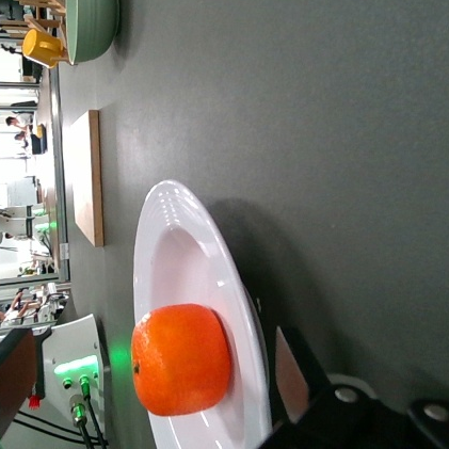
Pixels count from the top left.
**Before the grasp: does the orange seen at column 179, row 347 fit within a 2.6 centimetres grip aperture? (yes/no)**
No.

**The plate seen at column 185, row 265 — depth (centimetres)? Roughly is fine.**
30 centimetres.

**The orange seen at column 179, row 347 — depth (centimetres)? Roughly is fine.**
24 centimetres.

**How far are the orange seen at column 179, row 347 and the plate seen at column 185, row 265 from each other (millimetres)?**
77 millimetres.

